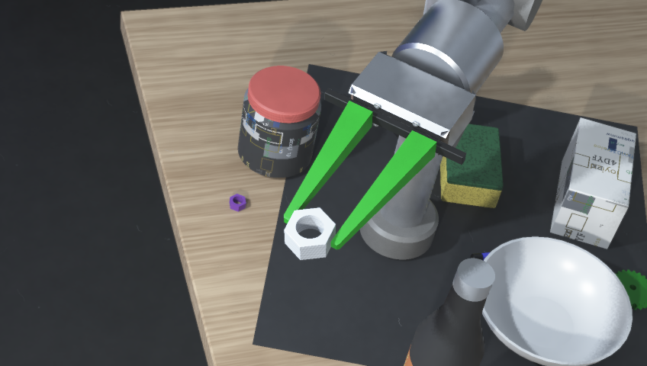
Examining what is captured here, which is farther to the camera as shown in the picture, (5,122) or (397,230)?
(5,122)

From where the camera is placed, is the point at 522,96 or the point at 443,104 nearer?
the point at 443,104

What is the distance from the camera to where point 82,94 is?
8.513 feet

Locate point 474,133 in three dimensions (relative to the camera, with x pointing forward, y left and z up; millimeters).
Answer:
(1304, -170, 56)

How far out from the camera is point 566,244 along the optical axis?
1.20 m

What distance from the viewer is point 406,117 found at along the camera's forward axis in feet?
2.90

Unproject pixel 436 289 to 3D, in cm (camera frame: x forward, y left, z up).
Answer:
(118.7, -11.5, -10.9)

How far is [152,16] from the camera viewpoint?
1.42 metres

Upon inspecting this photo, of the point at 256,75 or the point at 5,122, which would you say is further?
the point at 5,122

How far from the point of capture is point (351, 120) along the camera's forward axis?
0.89 metres

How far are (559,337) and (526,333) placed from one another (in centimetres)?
3.4

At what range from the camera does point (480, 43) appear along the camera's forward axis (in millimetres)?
910

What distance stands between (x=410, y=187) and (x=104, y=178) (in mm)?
1399

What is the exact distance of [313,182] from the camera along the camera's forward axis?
85.2 centimetres

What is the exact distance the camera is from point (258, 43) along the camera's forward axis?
1.41m

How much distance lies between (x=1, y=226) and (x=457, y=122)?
1.62 m

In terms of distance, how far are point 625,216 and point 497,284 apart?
0.21 meters
